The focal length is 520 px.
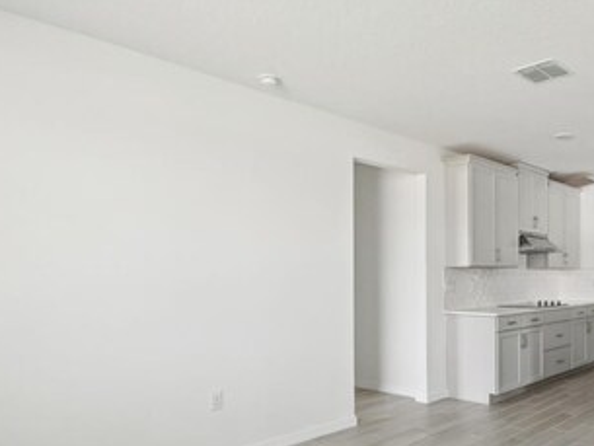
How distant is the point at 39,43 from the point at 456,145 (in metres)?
3.31

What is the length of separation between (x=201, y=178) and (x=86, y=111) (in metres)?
0.70

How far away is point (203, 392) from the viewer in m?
3.50

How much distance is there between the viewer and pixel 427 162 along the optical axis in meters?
4.94

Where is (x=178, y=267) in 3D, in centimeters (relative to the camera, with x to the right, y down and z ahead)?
(-68, 29, 349)

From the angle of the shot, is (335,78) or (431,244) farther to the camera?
(431,244)

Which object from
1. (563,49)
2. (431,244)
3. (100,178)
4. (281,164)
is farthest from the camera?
(431,244)

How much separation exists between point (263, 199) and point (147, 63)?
41.7 inches

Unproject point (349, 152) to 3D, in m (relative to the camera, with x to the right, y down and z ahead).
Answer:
(0.47, -0.56, 4.37)

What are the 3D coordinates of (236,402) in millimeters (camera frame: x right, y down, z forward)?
(-367, 1206, 3610)

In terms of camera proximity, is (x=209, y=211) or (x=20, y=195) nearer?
(x=20, y=195)

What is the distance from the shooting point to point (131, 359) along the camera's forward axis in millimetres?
3286

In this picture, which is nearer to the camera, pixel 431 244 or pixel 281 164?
pixel 281 164

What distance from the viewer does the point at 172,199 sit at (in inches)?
138

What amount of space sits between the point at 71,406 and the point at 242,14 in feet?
7.27

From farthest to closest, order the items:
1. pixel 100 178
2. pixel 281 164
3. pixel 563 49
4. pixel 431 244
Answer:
pixel 431 244, pixel 281 164, pixel 100 178, pixel 563 49

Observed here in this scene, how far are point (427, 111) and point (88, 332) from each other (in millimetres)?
2703

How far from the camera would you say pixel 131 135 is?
11.2 feet

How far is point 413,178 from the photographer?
5.02 metres

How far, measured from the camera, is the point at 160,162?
11.4 ft

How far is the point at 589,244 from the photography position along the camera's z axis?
646cm

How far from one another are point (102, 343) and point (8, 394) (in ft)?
1.52

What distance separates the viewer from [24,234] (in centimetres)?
305
